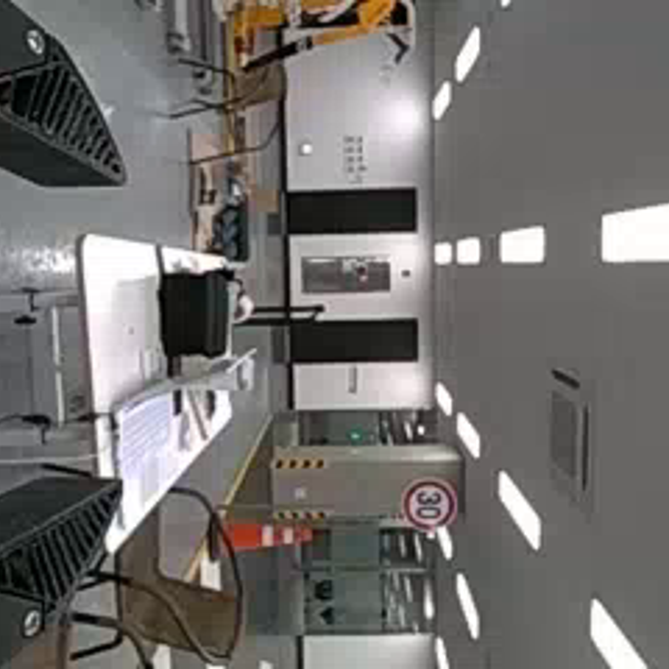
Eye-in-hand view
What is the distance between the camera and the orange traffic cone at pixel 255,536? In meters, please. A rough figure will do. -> around 4.82m
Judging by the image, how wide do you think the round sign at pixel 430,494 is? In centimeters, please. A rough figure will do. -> around 46cm
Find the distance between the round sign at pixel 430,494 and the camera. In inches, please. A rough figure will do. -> around 206in
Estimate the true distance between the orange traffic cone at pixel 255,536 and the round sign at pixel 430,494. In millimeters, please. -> around 1538mm
